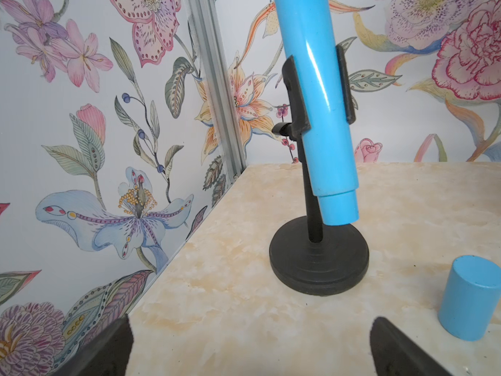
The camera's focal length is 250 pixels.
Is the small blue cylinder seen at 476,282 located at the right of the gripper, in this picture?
Yes.
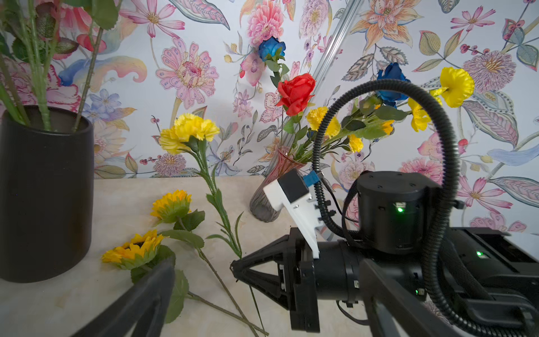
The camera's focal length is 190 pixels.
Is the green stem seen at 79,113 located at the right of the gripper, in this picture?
No.
